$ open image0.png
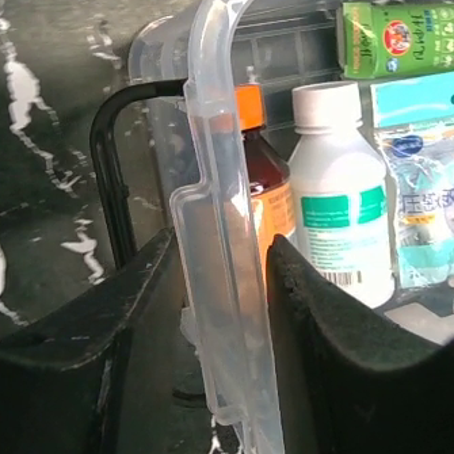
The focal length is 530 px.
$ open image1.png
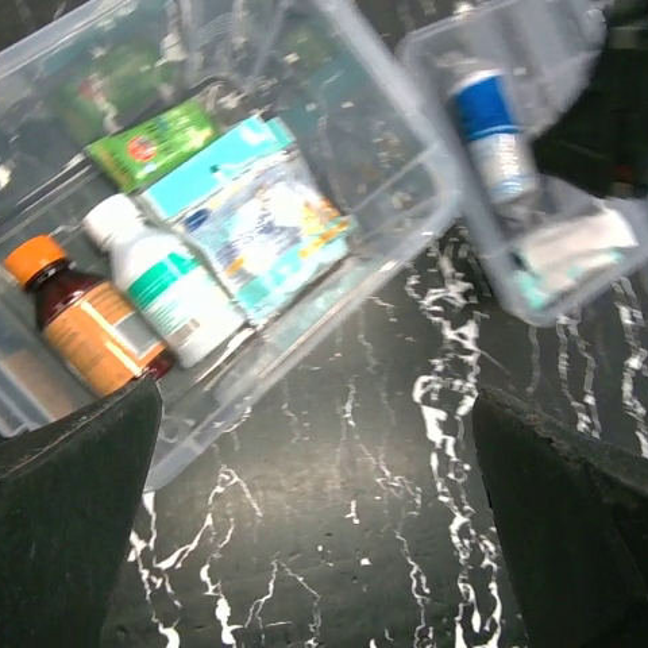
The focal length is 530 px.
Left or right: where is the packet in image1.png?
Left

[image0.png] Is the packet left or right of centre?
Right

